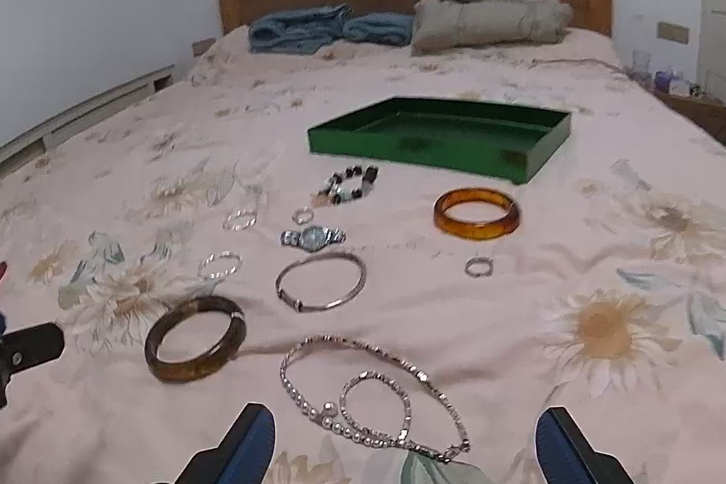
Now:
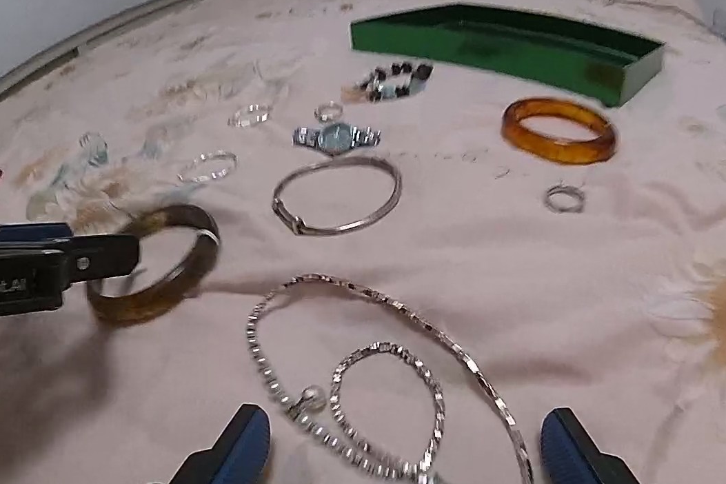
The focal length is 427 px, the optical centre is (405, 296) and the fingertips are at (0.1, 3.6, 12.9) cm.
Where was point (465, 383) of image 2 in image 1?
[420, 388]
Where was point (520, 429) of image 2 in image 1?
[455, 408]
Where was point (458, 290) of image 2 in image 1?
[410, 335]
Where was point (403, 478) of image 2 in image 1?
[391, 445]
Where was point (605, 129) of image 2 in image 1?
[510, 207]
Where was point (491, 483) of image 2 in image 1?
[442, 440]
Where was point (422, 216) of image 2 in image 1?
[382, 291]
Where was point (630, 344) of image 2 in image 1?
[521, 353]
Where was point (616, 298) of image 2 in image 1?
[513, 327]
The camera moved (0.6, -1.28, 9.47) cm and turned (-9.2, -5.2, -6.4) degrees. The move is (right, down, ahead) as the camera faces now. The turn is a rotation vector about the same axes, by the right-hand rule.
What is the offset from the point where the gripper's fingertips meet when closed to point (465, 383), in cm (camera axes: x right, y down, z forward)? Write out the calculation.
Same point in image 1: (420, 388)
Lens distortion: small
Without the rotation = (420, 388) rotated by (9.2, 5.2, 6.4) degrees = (452, 322)
Disparity in y = 322 − 383 = -61 px
Pixels from centre = 322 − 296 = 26 px
Depth = (focal length × move down − pixels from centre × move ahead) ÷ disparity = (427 × (-1.28) − 26 × 9.47) ÷ (-61) = (-546.56 − 246.22) ÷ (-61) = -792.78 ÷ (-61) = 13.0 cm
Right of the camera = (x − centre x) × depth ÷ focal length = (465 − 405) × 13.0 ÷ 427 = 1.8 cm
Down from the camera = (y − centre y) × depth ÷ focal length = (383 − 296) × 13.0 ÷ 427 = 2.6 cm
From the fingertips = (right, down, depth) − fingertips = (1.8, 2.6, 13.0) − (0.1, 3.6, 12.9) = (1.7, -1.0, 0.1) cm
Between the fingers? yes
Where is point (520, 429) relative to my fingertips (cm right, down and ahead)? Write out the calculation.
Same point in image 1: (455, 408)
Lens distortion: small
Without the rotation = (455, 408) rotated by (9.2, 5.2, 6.4) degrees = (484, 345)
Disparity in y = 345 − 429 = -84 px
Pixels from centre = 345 − 296 = 49 px
Depth = (focal length × move down − pixels from centre × move ahead) ÷ disparity = (427 × (-1.28) − 49 × 9.47) ÷ (-84) = (-546.56 − 464.03) ÷ (-84) = -1010.59 ÷ (-84) = 12.0 cm
Right of the camera ≈ 3.4 cm
Down from the camera ≈ 4.0 cm
From the fingertips = (right, down, depth) − fingertips = (3.4, 4.0, 12.0) − (0.1, 3.6, 12.9) = (3.3, 0.4, -0.9) cm
Between the fingers? maybe
